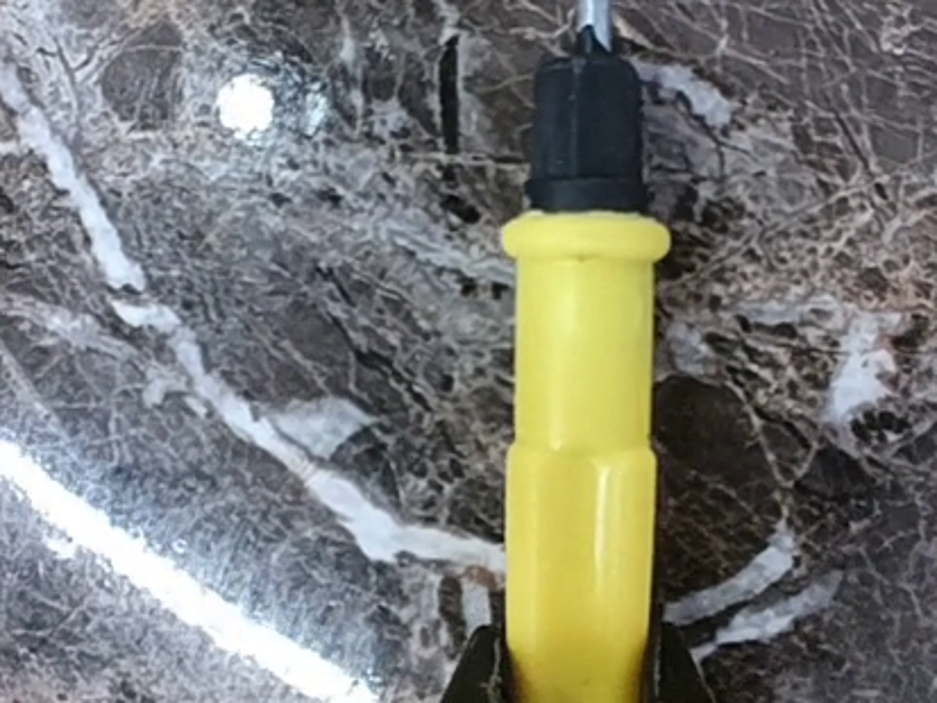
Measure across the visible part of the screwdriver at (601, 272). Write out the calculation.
Actual size ≈ 1.5 cm
Opposite edges: (516, 272), (652, 272)
Size in the image = 652 − 516 = 136 px
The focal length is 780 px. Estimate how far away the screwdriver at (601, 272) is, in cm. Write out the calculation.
Depth = focal length × actual size ÷ size in the image = 780 × 1.5 ÷ 136 = 8.6 cm
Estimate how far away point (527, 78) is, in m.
0.10
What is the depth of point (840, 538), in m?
0.10
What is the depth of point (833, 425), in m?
0.10
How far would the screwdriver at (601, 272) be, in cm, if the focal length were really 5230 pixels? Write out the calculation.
Depth = focal length × actual size ÷ size in the image = 5230 × 1.5 ÷ 136 = 57.7 cm
